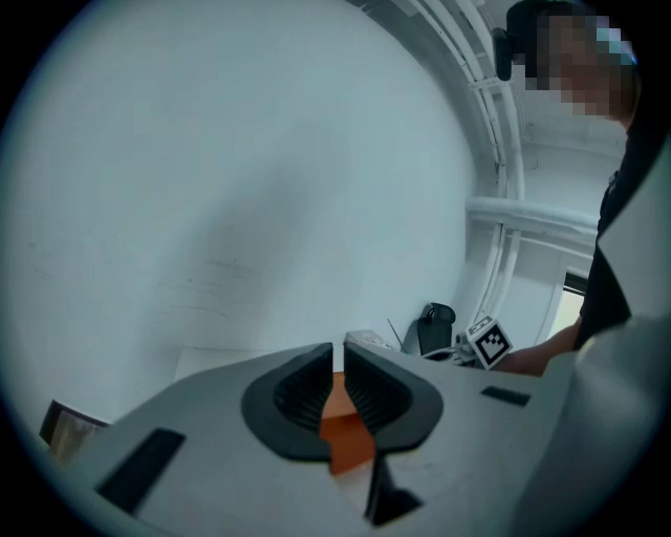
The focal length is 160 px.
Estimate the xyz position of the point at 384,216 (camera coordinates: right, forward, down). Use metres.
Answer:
(0.206, 0.644, -0.219)

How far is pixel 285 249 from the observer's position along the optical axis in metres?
0.464

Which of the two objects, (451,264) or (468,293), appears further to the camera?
(468,293)

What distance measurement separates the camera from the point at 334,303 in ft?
2.040

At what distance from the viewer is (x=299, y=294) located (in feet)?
1.731

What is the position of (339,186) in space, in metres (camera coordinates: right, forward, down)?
(0.011, 0.500, -0.276)

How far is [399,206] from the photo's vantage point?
680 mm

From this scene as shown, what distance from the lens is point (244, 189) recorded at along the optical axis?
359 millimetres

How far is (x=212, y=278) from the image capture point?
37.0 cm

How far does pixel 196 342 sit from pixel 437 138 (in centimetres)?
156.3

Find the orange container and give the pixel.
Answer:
(343,434)

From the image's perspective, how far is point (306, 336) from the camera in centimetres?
59.1

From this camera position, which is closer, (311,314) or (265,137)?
(265,137)

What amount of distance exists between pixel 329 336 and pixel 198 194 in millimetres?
675

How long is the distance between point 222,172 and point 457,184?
1.493m

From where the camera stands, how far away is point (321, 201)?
1.584ft

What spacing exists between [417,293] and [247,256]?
99.8cm

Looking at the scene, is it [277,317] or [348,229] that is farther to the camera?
[348,229]
